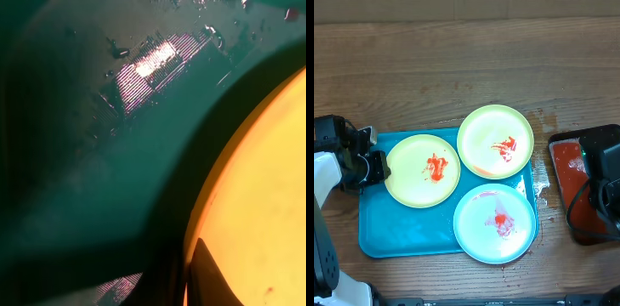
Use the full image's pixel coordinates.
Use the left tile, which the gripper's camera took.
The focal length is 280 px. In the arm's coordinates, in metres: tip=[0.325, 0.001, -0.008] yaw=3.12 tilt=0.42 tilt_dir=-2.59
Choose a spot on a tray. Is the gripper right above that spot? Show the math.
Tray: at (78, 153)
Spot straight below the gripper: (179, 251)
Error right in the picture ≈ -0.030 m
Error up in the picture ≈ 0.037 m
Picture right, in the arm's axes = (cos(yaw), sin(yaw)) = (cos(3.12), sin(3.12)) = (-1.000, 0.022)
Picture up, in the arm's axes = (-sin(yaw), cos(yaw)) = (-0.022, -1.000)
Move = error right × picture right + error up × picture up = -0.030 × (-1.000, 0.022) + 0.037 × (-0.022, -1.000) = (0.029, -0.038) m
Target = tip + move = (0.325, 0.001) + (0.029, -0.038) = (0.354, -0.037) m
Distance to move = √(0.029² + (-0.038)²) = 0.048 m
Lined up (within 0.02 m)? 0.048 ≥ 0.02, so no
